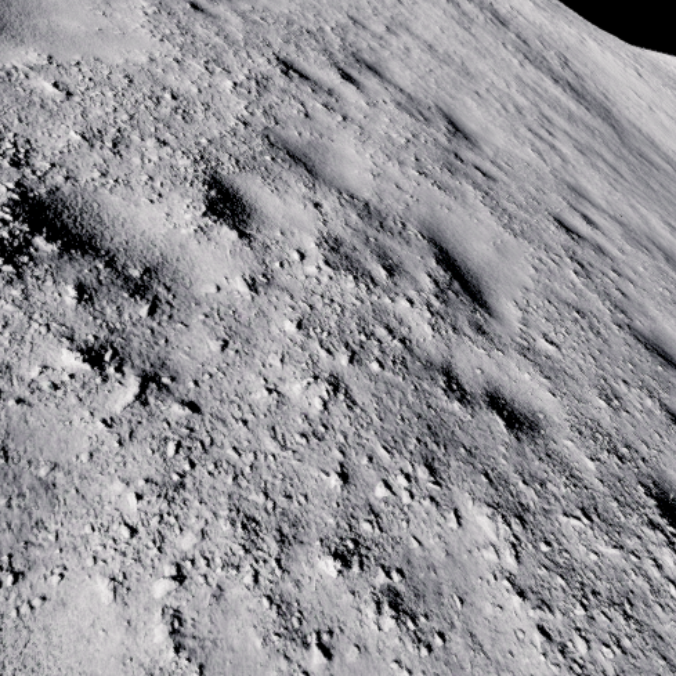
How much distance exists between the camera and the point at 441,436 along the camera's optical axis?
95.9 inches

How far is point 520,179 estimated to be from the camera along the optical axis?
639 cm

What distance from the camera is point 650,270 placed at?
6.16 metres

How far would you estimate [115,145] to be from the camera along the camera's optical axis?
292cm

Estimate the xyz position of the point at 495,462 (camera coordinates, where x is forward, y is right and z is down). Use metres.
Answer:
(2.47, 0.88, 0.69)

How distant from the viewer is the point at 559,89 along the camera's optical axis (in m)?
13.4

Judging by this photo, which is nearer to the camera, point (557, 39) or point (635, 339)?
point (635, 339)

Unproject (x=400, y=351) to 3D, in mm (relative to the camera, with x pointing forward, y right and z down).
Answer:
(2759, 393, 82)

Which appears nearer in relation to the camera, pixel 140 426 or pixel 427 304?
pixel 140 426

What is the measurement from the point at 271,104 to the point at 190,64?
83 cm

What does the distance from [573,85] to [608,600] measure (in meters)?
18.2

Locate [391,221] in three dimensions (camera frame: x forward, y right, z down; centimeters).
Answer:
(380, 48, -102)

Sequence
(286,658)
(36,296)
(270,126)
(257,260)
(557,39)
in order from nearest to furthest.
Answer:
(286,658) < (36,296) < (257,260) < (270,126) < (557,39)

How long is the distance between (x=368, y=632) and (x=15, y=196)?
260 cm

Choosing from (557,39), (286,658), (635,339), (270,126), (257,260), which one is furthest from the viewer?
(557,39)

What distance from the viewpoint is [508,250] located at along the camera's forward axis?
4.42m

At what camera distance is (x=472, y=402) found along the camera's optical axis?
8.93 feet

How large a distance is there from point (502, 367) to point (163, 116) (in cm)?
317

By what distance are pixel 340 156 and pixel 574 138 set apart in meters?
8.88

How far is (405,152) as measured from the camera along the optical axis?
5.01m

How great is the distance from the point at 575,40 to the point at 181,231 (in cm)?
3141

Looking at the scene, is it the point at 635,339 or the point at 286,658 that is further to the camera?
the point at 635,339

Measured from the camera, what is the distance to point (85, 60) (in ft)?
11.3
